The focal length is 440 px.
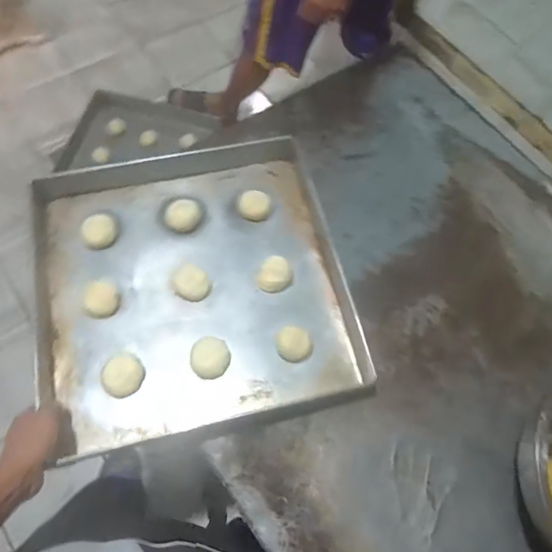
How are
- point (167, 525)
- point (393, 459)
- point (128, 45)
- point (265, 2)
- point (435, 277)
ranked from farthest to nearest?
point (128, 45), point (265, 2), point (435, 277), point (393, 459), point (167, 525)

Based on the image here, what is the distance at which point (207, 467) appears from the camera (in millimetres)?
637

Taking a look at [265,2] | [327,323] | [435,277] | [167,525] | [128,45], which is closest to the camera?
[167,525]

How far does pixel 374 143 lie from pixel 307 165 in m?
0.149

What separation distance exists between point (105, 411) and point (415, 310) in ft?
1.667

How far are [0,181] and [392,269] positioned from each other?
1.574m

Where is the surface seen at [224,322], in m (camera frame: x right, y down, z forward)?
(-0.084, 0.076, 0.731)

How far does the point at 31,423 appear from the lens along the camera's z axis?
54.1cm

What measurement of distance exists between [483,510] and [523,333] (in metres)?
0.292

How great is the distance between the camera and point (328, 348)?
0.711 m

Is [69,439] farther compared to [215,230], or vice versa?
[215,230]

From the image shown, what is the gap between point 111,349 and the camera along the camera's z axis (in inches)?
26.90

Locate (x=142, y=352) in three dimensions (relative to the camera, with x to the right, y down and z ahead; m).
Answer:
(-0.207, 0.118, 0.688)

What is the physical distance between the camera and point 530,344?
0.744 m

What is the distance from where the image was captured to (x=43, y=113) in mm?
1786

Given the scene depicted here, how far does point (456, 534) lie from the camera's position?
63.3 cm

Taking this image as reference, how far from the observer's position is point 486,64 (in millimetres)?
2137

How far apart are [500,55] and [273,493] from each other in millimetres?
2242

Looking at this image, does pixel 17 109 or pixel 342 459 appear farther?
pixel 17 109

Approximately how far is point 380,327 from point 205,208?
0.367 m

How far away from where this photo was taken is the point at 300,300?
29.50 inches

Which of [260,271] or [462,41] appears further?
[462,41]

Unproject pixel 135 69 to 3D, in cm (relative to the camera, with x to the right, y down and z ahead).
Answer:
(-63.6, -93.3, 200.9)
